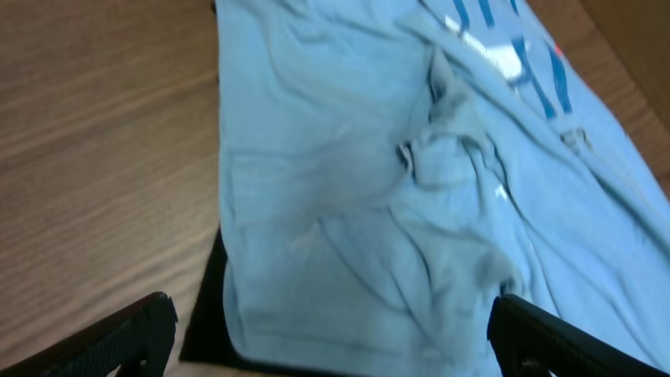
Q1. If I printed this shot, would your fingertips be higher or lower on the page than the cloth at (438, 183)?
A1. Lower.

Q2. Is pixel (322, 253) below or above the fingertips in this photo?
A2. Above.

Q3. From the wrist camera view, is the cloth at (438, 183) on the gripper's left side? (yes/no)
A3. No.

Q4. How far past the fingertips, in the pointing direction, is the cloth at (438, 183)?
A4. 0.10 meters.

